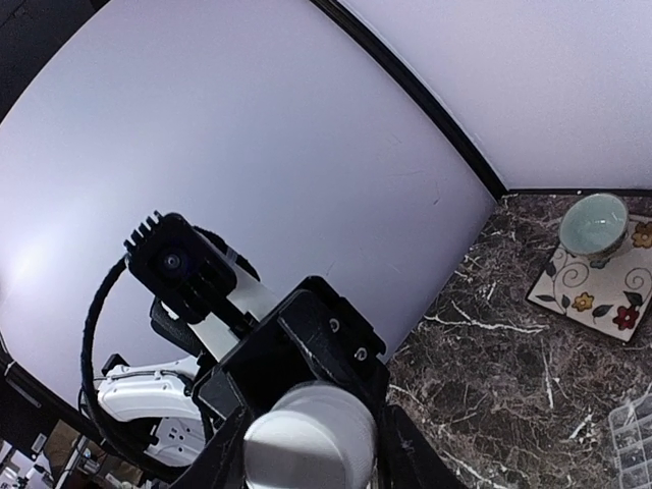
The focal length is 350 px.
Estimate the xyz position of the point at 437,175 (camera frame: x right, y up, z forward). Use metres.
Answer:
(0.272, 0.156, 0.743)

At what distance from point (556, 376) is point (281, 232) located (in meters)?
0.524

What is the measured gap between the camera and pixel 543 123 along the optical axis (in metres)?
0.522

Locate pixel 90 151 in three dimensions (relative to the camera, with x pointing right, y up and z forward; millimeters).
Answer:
(-417, 173, 535)

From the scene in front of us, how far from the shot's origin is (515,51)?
0.442m

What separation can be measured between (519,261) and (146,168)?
0.707m

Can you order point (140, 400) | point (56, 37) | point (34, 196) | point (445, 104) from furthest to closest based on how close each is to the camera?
1. point (56, 37)
2. point (445, 104)
3. point (34, 196)
4. point (140, 400)

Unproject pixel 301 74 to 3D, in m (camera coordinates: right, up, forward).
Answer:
(-0.030, 0.337, 0.636)

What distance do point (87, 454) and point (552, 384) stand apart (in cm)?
102.3

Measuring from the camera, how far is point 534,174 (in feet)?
2.140

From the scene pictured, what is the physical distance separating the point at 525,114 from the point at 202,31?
25.09 inches

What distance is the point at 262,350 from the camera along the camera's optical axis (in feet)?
0.543

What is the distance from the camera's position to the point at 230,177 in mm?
619

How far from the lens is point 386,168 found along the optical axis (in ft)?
2.314

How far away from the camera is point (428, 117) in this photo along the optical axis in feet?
2.378

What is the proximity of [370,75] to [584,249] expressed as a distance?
532mm

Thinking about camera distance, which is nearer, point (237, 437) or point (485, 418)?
point (237, 437)

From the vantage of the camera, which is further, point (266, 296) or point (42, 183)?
point (42, 183)

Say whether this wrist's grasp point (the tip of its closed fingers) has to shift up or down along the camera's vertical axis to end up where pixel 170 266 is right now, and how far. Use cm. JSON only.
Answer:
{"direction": "up", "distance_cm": 4.2}

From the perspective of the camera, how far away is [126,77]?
1.767 ft

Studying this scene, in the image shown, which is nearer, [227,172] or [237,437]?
[237,437]

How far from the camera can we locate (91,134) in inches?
20.95

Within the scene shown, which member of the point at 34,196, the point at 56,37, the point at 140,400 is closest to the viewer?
the point at 140,400

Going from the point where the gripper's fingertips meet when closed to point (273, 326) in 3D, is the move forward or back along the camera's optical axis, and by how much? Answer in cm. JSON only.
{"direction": "forward", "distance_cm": 7.5}

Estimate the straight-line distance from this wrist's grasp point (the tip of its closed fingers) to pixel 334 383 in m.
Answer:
0.035

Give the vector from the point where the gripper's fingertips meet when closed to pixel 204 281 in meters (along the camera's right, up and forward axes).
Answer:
(-0.054, 0.034, 0.067)

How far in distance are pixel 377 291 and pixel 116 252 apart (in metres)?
0.525
